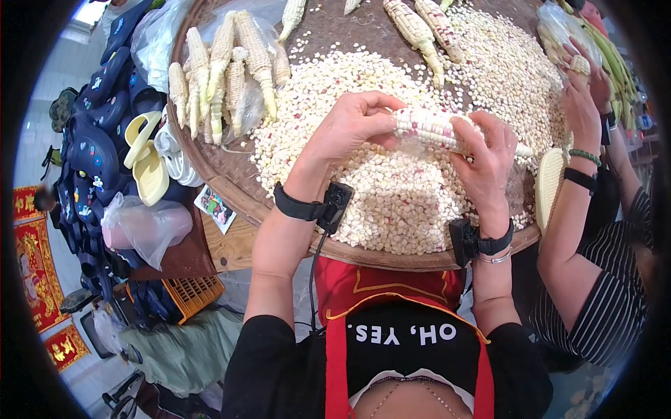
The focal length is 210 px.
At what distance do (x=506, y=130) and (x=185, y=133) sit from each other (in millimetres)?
521

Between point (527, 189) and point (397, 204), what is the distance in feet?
0.934

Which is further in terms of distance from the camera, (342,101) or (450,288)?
(450,288)

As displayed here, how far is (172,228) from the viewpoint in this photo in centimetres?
34.7

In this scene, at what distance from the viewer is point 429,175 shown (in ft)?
1.012

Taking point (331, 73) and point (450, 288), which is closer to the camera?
point (331, 73)

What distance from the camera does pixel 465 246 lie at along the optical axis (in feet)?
0.868

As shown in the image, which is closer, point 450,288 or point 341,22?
point 341,22

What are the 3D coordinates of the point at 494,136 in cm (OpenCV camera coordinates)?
(16.5, -7.4, 17.6)

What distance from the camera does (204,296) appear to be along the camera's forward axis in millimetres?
926

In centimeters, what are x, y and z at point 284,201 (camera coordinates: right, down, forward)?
(-6.6, -0.6, 24.5)

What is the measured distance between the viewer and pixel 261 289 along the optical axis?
0.249 metres

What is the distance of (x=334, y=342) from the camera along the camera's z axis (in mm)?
204

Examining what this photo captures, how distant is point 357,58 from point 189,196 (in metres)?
0.512

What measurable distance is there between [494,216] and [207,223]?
1.824ft

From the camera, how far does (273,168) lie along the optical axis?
1.174 ft

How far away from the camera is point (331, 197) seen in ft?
0.911

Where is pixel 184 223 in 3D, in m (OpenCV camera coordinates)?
(-0.365, 0.041, 0.403)

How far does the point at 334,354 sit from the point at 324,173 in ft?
0.652

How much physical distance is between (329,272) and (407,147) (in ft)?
0.971

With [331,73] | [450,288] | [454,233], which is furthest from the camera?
[450,288]

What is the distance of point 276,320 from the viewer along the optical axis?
0.693 ft

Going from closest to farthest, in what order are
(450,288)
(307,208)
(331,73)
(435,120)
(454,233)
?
1. (435,120)
2. (307,208)
3. (454,233)
4. (331,73)
5. (450,288)
